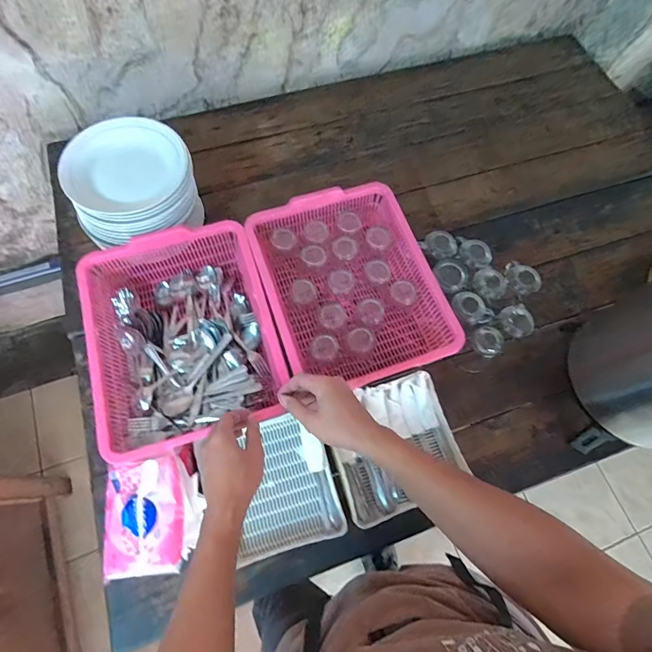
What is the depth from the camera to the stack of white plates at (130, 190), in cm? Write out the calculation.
Edge pixels: (61, 189), (191, 157)
True size parallel to the image plane ≈ 26.3 cm
Size in pixels = sqrt((191 - 61)^2 + (189 - 157)^2) = 134 px
Focal length ≈ 400 px
Depth = focal length * true size / size in pixels = 400 * 26.3 / 134 = 78.5 cm
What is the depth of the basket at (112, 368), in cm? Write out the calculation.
Edge pixels: (138, 237), (196, 441)
True size parallel to the image plane ≈ 39.1 cm
Size in pixels = sqrt((196 - 138)^2 + (441 - 237)^2) = 212 px
Depth = focal length * true size / size in pixels = 400 * 39.1 / 212 = 73.8 cm
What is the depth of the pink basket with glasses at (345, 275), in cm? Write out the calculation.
Edge pixels: (323, 189), (386, 378)
True size parallel to the image plane ≈ 39.4 cm
Size in pixels = sqrt((386 - 323)^2 + (378 - 189)^2) = 199 px
Depth = focal length * true size / size in pixels = 400 * 39.4 / 199 = 79.2 cm
